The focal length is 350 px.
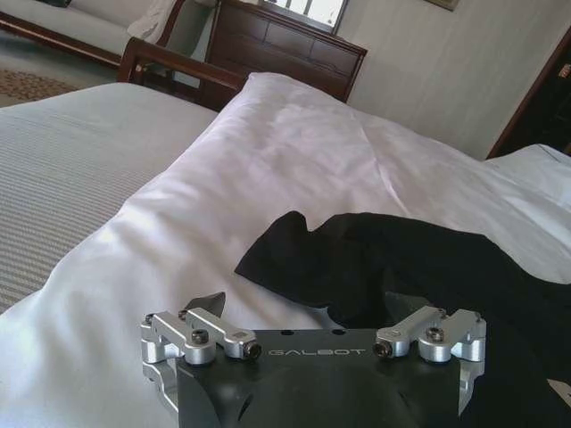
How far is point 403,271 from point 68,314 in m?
0.260

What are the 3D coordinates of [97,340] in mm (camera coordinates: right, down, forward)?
(-97, 61, 178)

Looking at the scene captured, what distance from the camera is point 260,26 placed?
2572mm

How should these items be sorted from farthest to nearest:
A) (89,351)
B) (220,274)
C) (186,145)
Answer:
(186,145) → (220,274) → (89,351)

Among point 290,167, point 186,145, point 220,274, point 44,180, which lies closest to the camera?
point 220,274

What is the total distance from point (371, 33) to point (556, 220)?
2.746 metres

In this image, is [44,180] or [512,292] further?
[44,180]

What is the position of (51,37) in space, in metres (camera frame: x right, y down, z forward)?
(-1.640, -1.263, 2.422)

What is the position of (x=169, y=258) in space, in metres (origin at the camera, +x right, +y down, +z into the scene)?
(-0.084, 0.028, 0.252)

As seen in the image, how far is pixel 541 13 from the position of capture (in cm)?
287.8

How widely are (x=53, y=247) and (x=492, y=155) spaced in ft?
12.096

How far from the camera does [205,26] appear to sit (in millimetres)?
2824

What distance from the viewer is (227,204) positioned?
0.350 metres

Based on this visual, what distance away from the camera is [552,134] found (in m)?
3.032

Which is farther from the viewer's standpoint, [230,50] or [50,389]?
[230,50]

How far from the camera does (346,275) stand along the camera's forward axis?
0.849 feet

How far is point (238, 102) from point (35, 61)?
8.156 feet

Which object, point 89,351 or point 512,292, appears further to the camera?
point 512,292

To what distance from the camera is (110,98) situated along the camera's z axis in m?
1.047

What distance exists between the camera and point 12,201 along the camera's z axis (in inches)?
19.91

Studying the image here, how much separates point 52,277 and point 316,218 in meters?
0.250

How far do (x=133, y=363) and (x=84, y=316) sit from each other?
40mm

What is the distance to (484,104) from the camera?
3204mm
